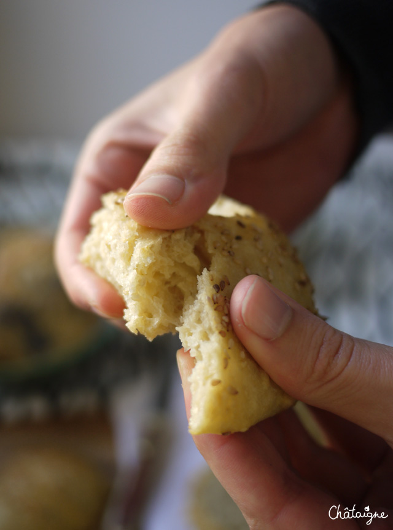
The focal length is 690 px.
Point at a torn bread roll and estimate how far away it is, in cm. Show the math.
Pixel: (199, 297)
Opposite edges: (122, 190), (271, 414)
Size in pixels = √((271 - 122)² + (414 - 190)²) = 269 px
Actual size ≈ 7.6 cm
Depth = focal length × actual size / size in pixels = 690 × 7.6 / 269 = 19.5 cm
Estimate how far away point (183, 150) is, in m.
0.202
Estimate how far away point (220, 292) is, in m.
0.189
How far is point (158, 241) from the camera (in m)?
0.192
